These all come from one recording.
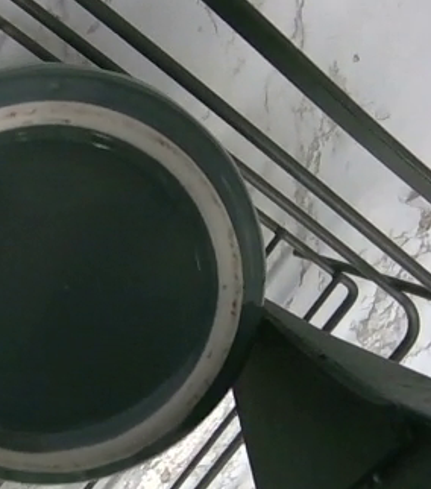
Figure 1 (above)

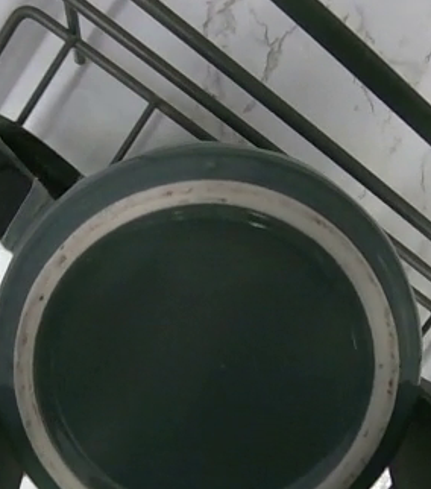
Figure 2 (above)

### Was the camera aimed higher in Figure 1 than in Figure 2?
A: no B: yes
A

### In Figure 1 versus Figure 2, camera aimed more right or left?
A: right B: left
A

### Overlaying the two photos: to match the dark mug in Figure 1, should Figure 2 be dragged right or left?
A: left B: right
A

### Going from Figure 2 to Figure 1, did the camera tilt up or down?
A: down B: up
A

